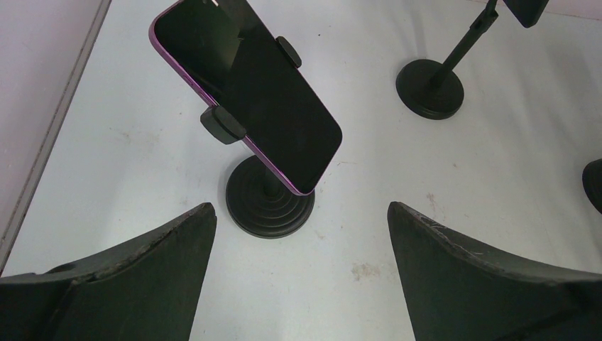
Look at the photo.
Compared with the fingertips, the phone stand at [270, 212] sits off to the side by 36 mm left.
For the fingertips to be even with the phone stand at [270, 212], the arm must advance 116 mm.
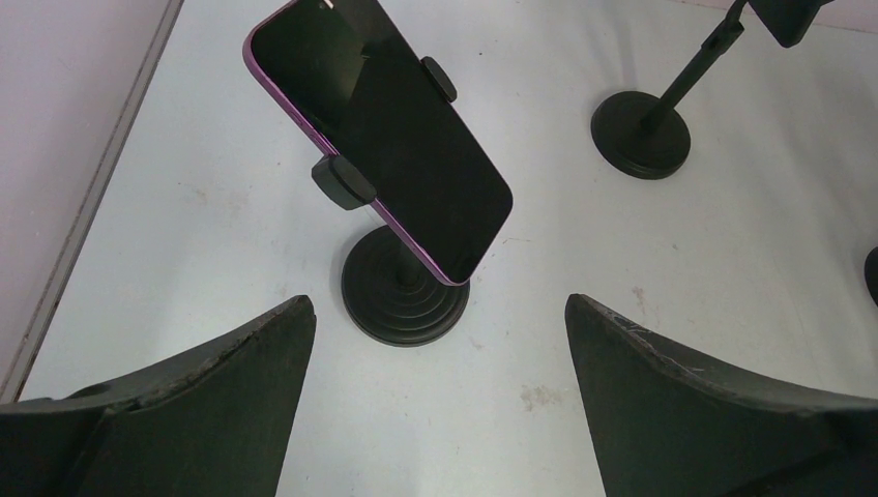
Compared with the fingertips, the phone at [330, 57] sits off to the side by 44 mm left.
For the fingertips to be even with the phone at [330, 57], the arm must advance 101 mm.
